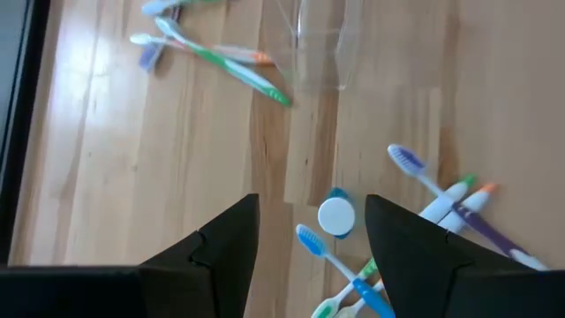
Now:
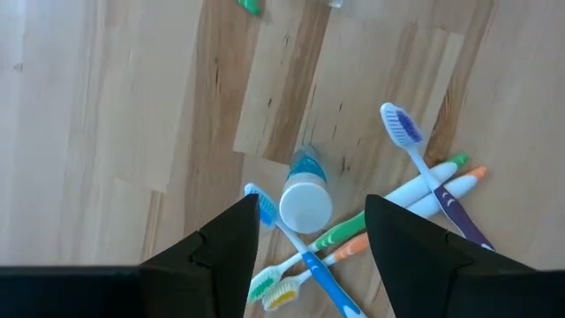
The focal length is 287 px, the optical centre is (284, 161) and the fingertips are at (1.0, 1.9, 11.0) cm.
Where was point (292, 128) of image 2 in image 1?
[326, 178]
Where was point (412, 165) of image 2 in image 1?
[428, 191]
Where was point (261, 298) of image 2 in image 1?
out of view
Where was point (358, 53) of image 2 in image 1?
[365, 115]
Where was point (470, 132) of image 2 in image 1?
[470, 157]
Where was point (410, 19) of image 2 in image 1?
[396, 85]
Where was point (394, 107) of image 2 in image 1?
[397, 146]
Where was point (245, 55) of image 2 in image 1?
[284, 132]
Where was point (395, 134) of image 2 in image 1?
[404, 166]
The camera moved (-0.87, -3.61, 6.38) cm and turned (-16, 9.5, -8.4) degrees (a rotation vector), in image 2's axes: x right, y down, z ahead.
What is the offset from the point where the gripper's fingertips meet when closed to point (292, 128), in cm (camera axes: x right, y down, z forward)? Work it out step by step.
Match in image 1: (326, 178)
Lens distortion: small
Without the rotation = (326, 178) rotated by (16, -9.5, 8.4) degrees = (281, 100)
Parallax in y = 100 - 128 = -28 px
Pixels from centre = 100 - 161 = -61 px
Depth = (focal length * move down - pixels from centre * move ahead) / parallax = (287 * (-3.61) - (-61) * 6.38) / (-28) = (-1036.07 - (-389.18)) / (-28) = -646.89 / (-28) = 23.1 cm
Right of the camera = (x - centre x) * depth / focal length = (292 - 284) * 23.1 / 287 = 0.6 cm
Down from the camera = (y - centre y) * depth / focal length = (128 - 161) * 23.1 / 287 = -2.7 cm
Offset = (right, down, depth) - fingertips = (0.6, -2.7, 23.1) - (1.0, 1.9, 11.0) = (-0.4, -4.6, 12.1) cm
Is that point where the fingertips would close? no
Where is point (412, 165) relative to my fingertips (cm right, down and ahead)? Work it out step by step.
Match in image 1: (428, 191)
Lens distortion: small
Without the rotation = (428, 191) rotated by (16, -9.5, 8.4) degrees = (373, 127)
Parallax in x = 373 - 412 = -39 px
Pixels from centre = 373 - 284 = 89 px
Depth = (focal length * move right - pixels from centre * move ahead) / parallax = (287 * (-0.87) - 89 * 6.38) / (-39) = (-249.69 - 567.82) / (-39) = -817.51 / (-39) = 21.0 cm
Right of the camera = (x - centre x) * depth / focal length = (412 - 284) * 21.0 / 287 = 9.4 cm
Down from the camera = (y - centre y) * depth / focal length = (165 - 161) * 21.0 / 287 = 0.3 cm
Offset = (right, down, depth) - fingertips = (9.4, 0.3, 21.0) - (1.0, 1.9, 11.0) = (8.4, -1.6, 10.0) cm
Is that point where the fingertips would close? no
